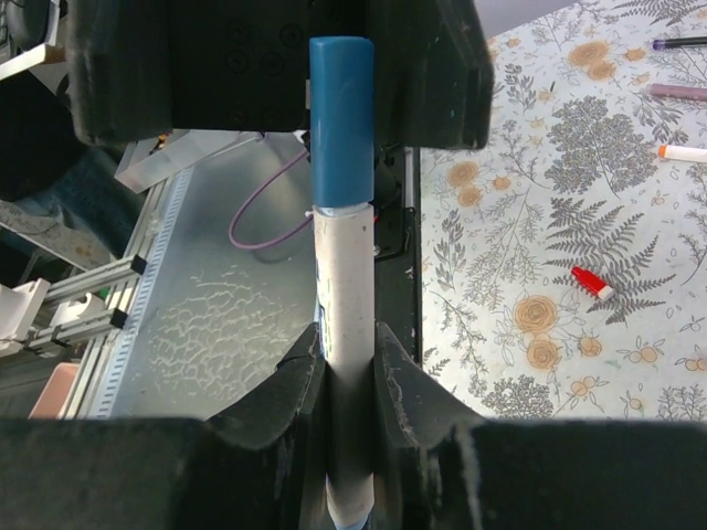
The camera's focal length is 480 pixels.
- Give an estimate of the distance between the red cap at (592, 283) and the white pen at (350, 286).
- approx 15.5 inches
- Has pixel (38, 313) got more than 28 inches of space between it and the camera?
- Yes
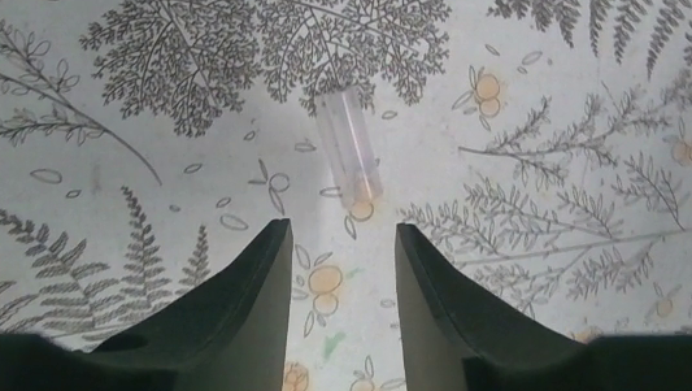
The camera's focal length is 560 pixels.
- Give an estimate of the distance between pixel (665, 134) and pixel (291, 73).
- approx 6.7 inches
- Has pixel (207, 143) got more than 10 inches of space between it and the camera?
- No
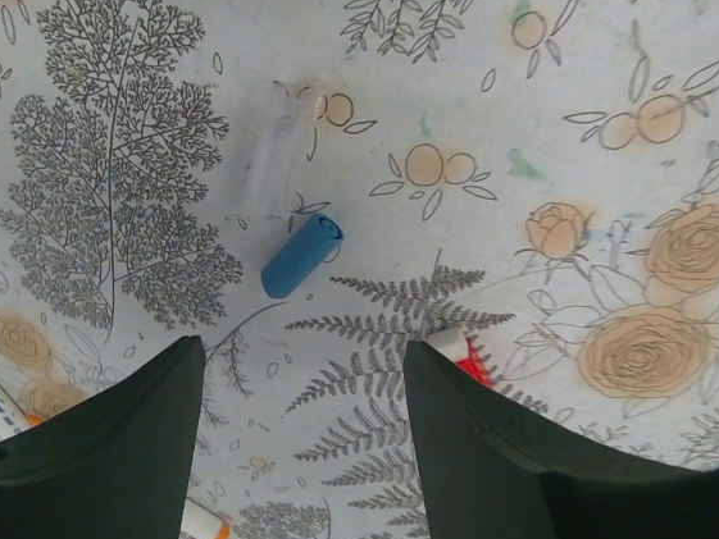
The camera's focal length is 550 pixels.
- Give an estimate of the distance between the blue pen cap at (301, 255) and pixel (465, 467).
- approx 3.9 inches
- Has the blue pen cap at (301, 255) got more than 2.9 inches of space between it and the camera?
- Yes
